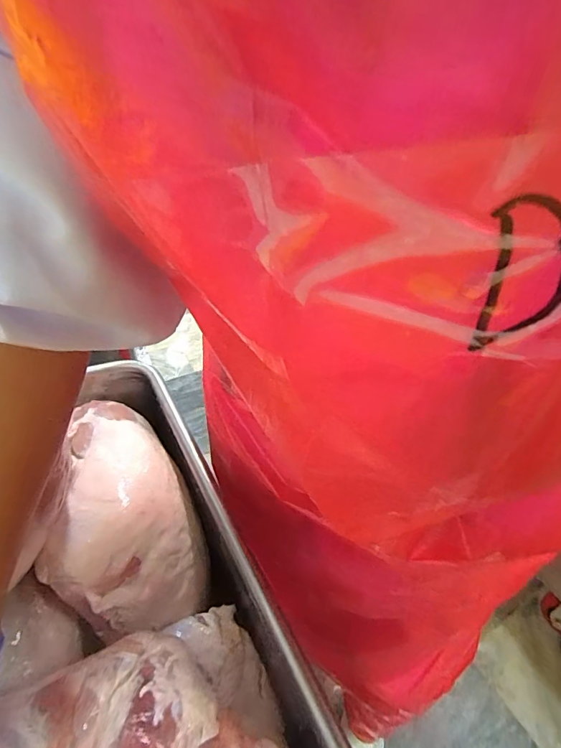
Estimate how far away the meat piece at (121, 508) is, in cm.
53.1
